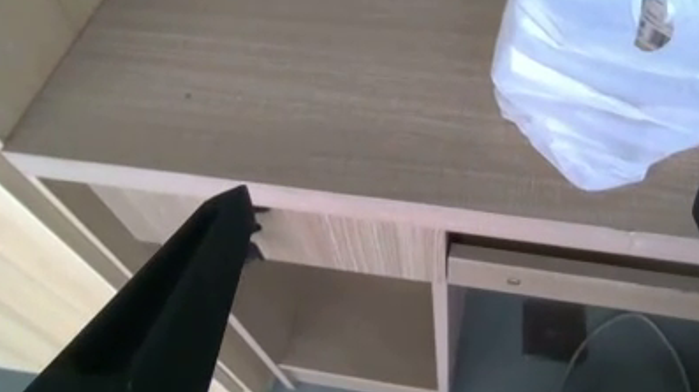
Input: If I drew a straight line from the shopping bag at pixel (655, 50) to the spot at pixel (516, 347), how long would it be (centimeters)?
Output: Around 81.7 centimeters.
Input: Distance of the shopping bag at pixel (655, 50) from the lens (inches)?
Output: It's roughly 11.2 inches from the lens.
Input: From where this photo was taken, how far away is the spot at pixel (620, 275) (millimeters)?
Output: The depth is 420 millimeters.
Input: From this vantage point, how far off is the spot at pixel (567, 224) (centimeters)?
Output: It's 35.2 centimeters away.
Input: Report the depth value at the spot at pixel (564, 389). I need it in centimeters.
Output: The spot at pixel (564, 389) sits about 95.2 centimeters away.
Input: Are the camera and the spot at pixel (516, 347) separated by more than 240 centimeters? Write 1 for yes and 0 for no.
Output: 0
